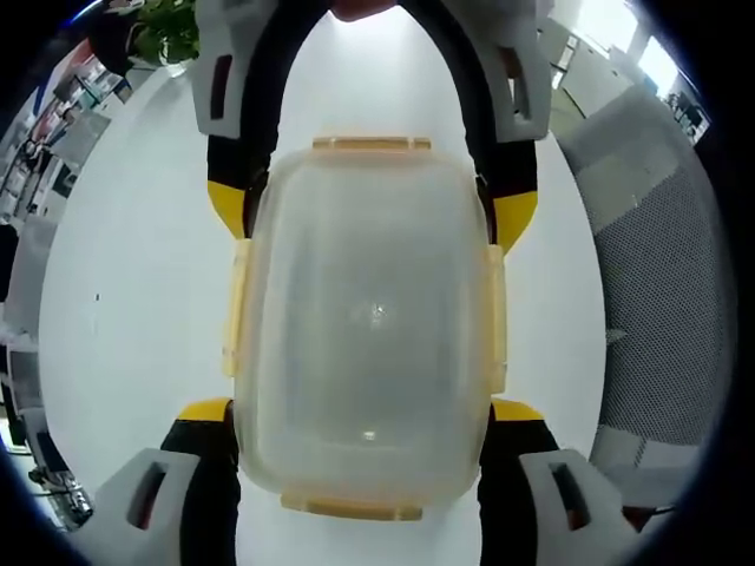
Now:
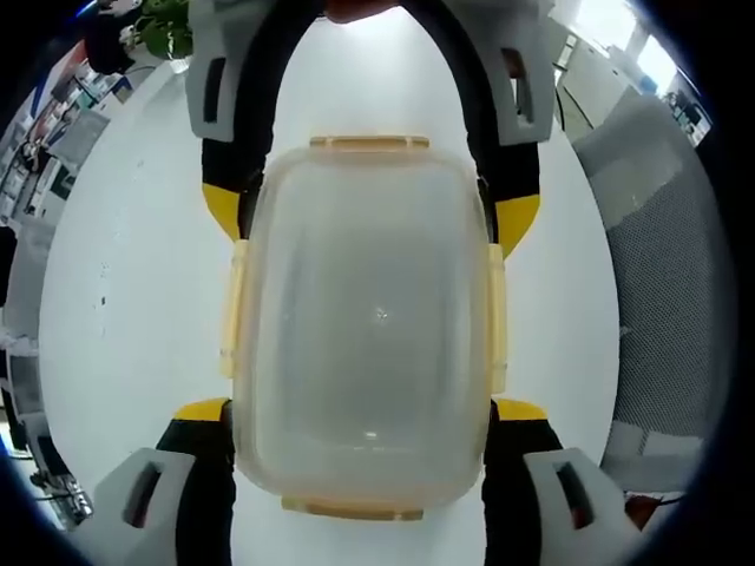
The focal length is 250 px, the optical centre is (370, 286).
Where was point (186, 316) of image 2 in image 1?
[168, 310]
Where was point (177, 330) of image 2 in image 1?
[160, 323]
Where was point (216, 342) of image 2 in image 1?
[192, 334]
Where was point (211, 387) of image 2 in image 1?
[187, 376]
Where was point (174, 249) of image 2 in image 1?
[160, 248]
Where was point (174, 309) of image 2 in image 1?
[158, 304]
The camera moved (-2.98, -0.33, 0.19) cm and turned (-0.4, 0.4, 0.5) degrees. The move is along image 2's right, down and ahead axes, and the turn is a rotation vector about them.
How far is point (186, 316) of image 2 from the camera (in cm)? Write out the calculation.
Same point in image 1: (168, 310)
Lens distortion: too large to triangulate
Depth by eye ≈ 17.4 cm
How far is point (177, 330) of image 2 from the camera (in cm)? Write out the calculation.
Same point in image 1: (160, 323)
Lens distortion: too large to triangulate
Depth by eye ≈ 17.2 cm
